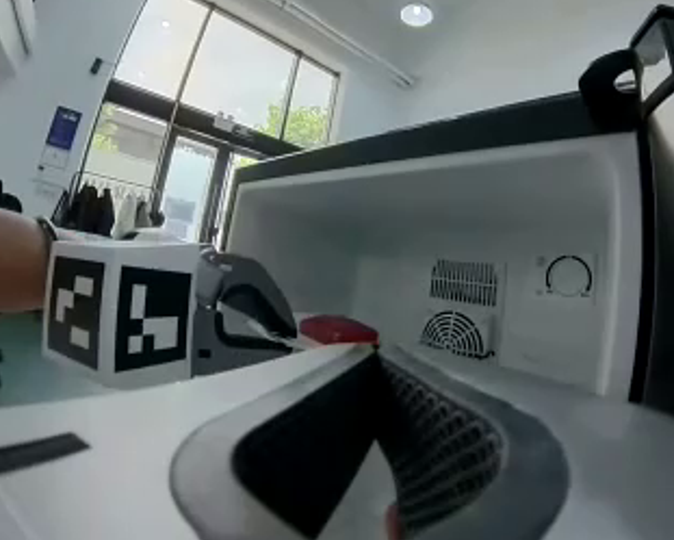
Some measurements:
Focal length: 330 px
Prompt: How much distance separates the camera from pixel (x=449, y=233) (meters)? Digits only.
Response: 0.387

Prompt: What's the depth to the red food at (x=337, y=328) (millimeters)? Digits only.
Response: 367

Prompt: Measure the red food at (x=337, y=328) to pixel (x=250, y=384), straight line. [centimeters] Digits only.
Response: 28.1

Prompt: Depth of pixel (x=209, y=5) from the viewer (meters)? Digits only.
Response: 3.424

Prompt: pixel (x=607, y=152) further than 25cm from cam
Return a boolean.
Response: false

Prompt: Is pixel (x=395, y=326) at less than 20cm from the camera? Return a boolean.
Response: false

